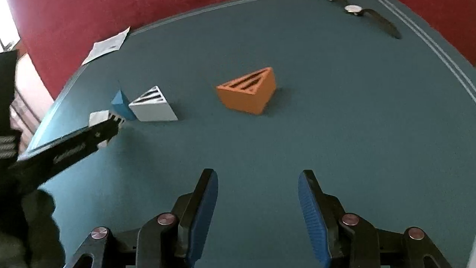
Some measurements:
**From the camera's view, which side of the wristwatch faces away from the orange wedge, left or right, so a sideways reach there won't hit the orange wedge?
A. left
B. right**
B

**Which side of the wristwatch would you tap to send it toward the middle of the picture, right or left?
A. right
B. left**
A

**Splitting the image with a vertical line between the white block at (98, 118) and the orange wedge, is the orange wedge in the left or right part?
A. right
B. left**
A

**If a depth image from this camera shows near things brighter, would the wristwatch appear darker than the white block at (98, 118)?
A. yes
B. no**
A

**Does a rightward nudge carry the white block at (98, 118) toward the centre or away from the centre of the image?
A. away from the centre
B. toward the centre**
B

